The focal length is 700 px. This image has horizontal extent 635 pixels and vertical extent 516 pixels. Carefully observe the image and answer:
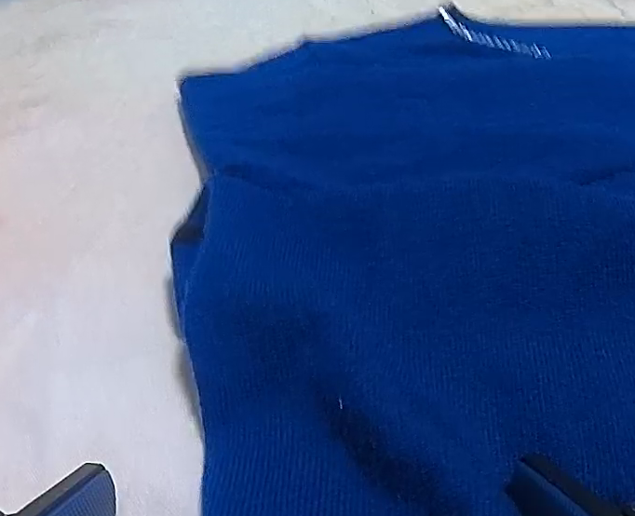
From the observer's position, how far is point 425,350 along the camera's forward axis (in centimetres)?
17.0

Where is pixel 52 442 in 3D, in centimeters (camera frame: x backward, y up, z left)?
(-17.0, -4.8, 7.0)

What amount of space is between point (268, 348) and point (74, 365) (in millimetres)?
65

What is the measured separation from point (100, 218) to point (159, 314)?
73 millimetres

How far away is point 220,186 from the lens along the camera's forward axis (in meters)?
0.211

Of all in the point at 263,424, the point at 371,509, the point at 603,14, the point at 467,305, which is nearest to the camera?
the point at 371,509

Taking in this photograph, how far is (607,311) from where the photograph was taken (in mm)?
171

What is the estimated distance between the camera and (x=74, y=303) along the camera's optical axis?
21.9 cm

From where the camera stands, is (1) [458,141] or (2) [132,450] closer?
(2) [132,450]

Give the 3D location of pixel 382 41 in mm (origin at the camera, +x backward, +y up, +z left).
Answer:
(-379, 122, -36)

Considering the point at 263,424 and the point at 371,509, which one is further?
the point at 263,424

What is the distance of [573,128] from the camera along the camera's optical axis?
26.0cm

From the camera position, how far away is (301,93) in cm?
32.0

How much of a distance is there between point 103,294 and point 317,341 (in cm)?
8.9

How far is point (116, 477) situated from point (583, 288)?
130 millimetres

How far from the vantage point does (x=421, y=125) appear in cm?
27.7

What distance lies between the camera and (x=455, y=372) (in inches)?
6.48

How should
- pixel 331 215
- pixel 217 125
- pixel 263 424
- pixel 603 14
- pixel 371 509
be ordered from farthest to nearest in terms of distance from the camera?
pixel 603 14, pixel 217 125, pixel 331 215, pixel 263 424, pixel 371 509

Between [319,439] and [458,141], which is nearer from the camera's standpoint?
[319,439]

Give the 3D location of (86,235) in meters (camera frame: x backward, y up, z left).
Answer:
(-0.255, 0.009, 0.088)

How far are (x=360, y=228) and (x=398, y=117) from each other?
0.323ft

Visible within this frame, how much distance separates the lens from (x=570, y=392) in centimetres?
15.5

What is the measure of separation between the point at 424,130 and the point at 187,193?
0.317 feet
